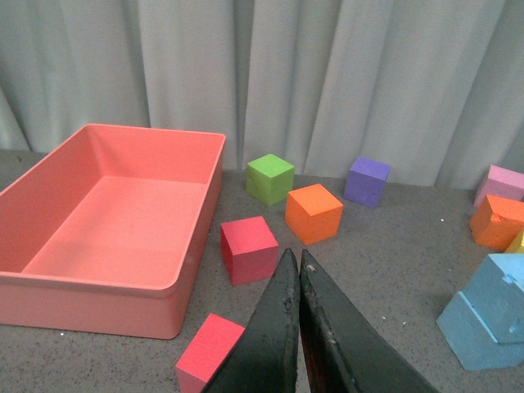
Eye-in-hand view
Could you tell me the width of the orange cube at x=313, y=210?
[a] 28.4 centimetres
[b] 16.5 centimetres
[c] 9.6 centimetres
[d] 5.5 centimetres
c
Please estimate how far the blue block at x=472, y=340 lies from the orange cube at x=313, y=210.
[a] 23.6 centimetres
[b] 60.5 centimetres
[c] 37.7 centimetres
a
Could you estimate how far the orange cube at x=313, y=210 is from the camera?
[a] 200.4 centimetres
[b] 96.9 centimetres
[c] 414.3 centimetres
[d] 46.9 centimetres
d
